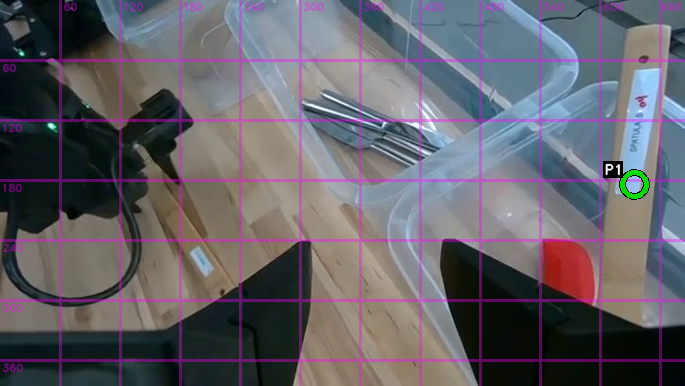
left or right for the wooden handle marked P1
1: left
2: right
2: right
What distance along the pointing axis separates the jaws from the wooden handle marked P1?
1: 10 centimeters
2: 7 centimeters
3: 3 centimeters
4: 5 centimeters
1: 10 centimeters
